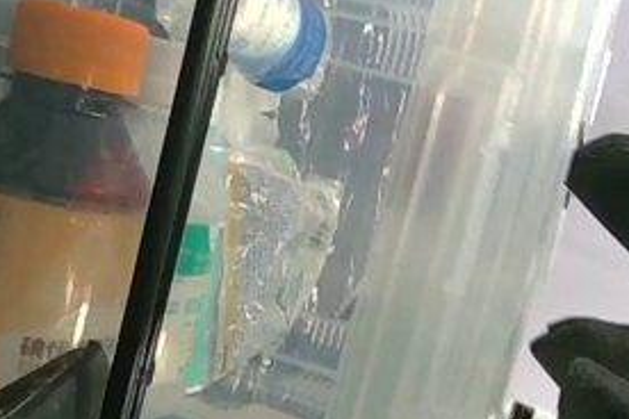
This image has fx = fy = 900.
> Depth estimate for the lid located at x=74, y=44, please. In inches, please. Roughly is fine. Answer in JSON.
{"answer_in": 7}
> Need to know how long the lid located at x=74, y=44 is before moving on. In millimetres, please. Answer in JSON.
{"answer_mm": 27}
